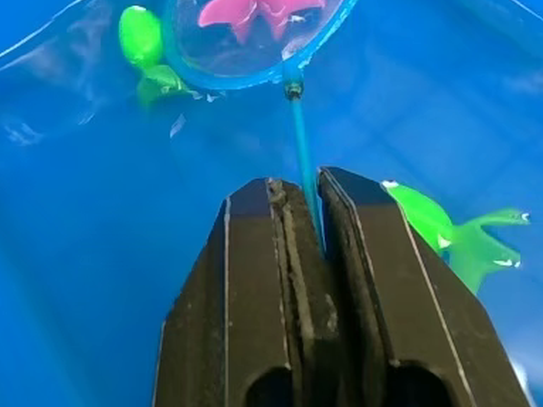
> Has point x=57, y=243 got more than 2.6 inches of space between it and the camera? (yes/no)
Yes
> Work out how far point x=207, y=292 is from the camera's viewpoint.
Approx. 2.6 inches
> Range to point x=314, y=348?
Approx. 2.4 inches
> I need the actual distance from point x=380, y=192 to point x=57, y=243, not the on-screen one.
Approx. 4.6 inches
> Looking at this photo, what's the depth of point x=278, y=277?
Approx. 2.5 inches
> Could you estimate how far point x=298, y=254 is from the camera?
Approx. 2.8 inches
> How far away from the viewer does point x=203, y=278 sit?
Approx. 2.6 inches
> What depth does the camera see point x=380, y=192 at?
Approx. 3.1 inches
